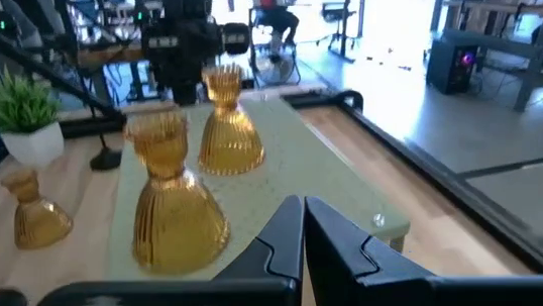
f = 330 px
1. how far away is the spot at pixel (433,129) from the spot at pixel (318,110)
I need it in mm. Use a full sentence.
From the spot at pixel (318,110) to the spot at pixel (433,129) it is 2395 mm.
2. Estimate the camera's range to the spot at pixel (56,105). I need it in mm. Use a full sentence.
The spot at pixel (56,105) appears at a camera distance of 624 mm.
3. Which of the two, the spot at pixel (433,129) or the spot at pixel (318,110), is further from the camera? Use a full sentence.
Given the spot at pixel (433,129) and the spot at pixel (318,110), the farther one from the lens is the spot at pixel (433,129).
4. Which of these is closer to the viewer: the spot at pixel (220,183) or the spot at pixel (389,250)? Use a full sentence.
For the spot at pixel (220,183) versus the spot at pixel (389,250), closer to the camera is the spot at pixel (389,250).
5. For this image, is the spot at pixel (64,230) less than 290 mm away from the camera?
no
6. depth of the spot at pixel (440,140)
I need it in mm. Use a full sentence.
The z-distance from the camera to the spot at pixel (440,140) is 2664 mm.
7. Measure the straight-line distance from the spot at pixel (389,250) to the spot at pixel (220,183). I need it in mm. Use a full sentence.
The 3D distance between the spot at pixel (389,250) and the spot at pixel (220,183) comes to 245 mm.
